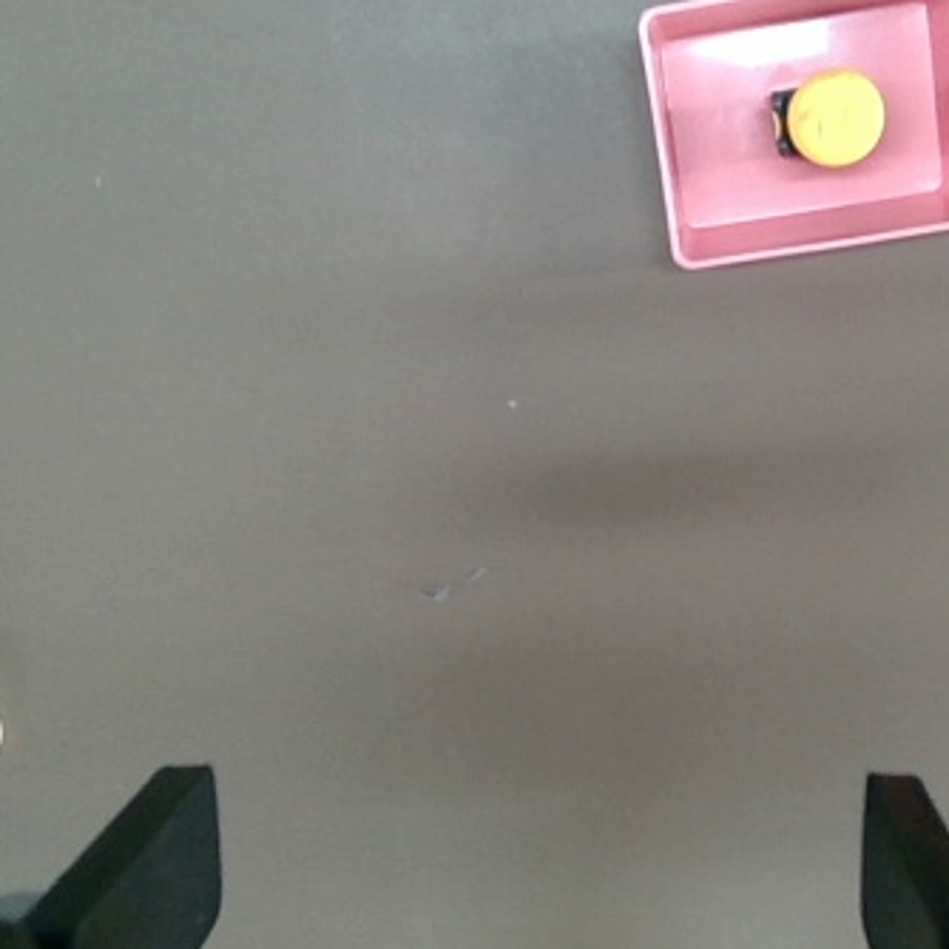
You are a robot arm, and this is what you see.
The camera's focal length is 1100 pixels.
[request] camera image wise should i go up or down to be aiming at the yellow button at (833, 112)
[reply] up
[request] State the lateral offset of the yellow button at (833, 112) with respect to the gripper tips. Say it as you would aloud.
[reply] ten centimetres to the right
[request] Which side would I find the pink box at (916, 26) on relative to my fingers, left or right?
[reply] right
